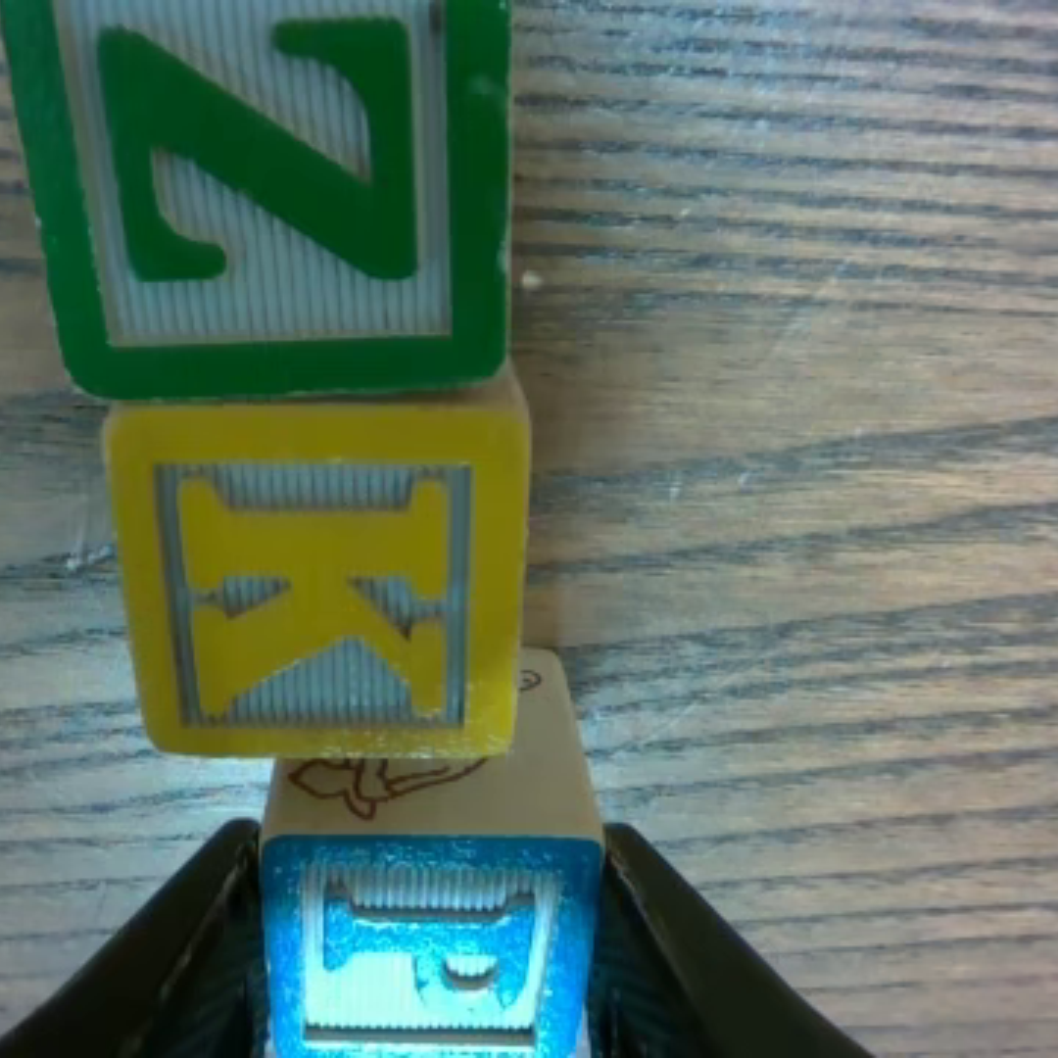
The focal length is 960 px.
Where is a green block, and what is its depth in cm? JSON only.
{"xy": [268, 142], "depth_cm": 5.8}
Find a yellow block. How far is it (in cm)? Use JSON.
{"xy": [321, 515], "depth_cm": 6.9}
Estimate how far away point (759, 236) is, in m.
0.090
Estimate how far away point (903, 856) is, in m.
0.123
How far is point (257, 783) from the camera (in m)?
0.116
